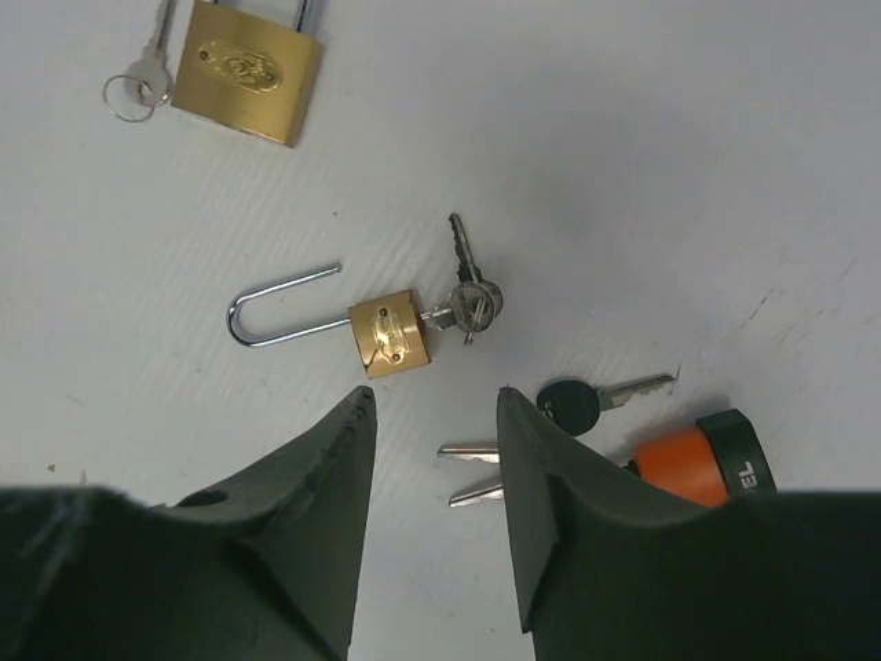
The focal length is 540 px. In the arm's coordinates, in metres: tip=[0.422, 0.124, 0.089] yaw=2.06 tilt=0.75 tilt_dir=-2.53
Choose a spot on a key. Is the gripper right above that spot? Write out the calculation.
Key: at (468, 296)
Spot straight below the gripper: (457, 355)
Gap right in the picture ~ 0.005 m
Gap up in the picture ~ 0.024 m
Picture right, in the arm's axes = (cos(yaw), sin(yaw)) = (cos(2.06), sin(2.06)) = (-0.470, 0.883)
Picture up, in the arm's axes = (-sin(yaw), cos(yaw)) = (-0.883, -0.470)
Move = gap right * picture right + gap up * picture up = 0.005 * (-0.470, 0.883) + 0.024 * (-0.883, -0.470) = (-0.024, -0.007) m
New position = tip + move = (0.422, 0.124) + (-0.024, -0.007) = (0.398, 0.117) m
Distance to move = sqrt((-0.024)**2 + (-0.007)**2) = 0.025 m
Lined up (within 0.02 m)? 0.025 >= 0.02, so no
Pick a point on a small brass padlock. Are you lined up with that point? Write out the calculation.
Small brass padlock: at (386, 333)
Spot straight below the gripper: (457, 355)
Gap right in the picture ~ -0.027 m
Gap up in the picture ~ 0.010 m
Picture right, in the arm's axes = (cos(yaw), sin(yaw)) = (cos(2.06), sin(2.06)) = (-0.470, 0.883)
Picture up, in the arm's axes = (-sin(yaw), cos(yaw)) = (-0.883, -0.470)
Move = gap right * picture right + gap up * picture up = -0.027 * (-0.470, 0.883) + 0.010 * (-0.883, -0.470) = (0.004, -0.029) m
New position = tip + move = (0.422, 0.124) + (0.004, -0.029) = (0.426, 0.095) m
Distance to move = sqrt(0.004**2 + (-0.029)**2) = 0.029 m
Lined up (within 0.02 m)? 0.029 >= 0.02, so no
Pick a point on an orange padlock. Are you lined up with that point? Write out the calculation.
Orange padlock: at (688, 462)
Spot straight below the gripper: (457, 355)
Gap right in the picture ~ 0.087 m
Gap up in the picture ~ -0.035 m
Picture right, in the arm's axes = (cos(yaw), sin(yaw)) = (cos(2.06), sin(2.06)) = (-0.470, 0.883)
Picture up, in the arm's axes = (-sin(yaw), cos(yaw)) = (-0.883, -0.470)
Move = gap right * picture right + gap up * picture up = 0.087 * (-0.470, 0.883) + (-0.035) * (-0.883, -0.470) = (-0.010, 0.093) m
New position = tip + move = (0.422, 0.124) + (-0.010, 0.093) = (0.412, 0.217) m
Distance to move = sqrt((-0.010)**2 + 0.093**2) = 0.094 m
Lined up (within 0.02 m)? 0.094 >= 0.02, so no
